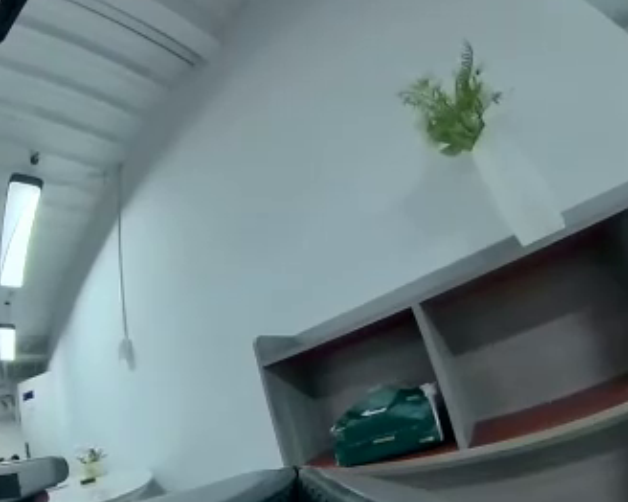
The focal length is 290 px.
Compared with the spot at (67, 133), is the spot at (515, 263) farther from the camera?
Nope.
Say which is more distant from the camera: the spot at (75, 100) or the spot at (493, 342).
The spot at (75, 100).
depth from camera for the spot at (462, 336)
0.439 meters.
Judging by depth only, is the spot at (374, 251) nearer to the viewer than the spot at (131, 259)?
Yep.
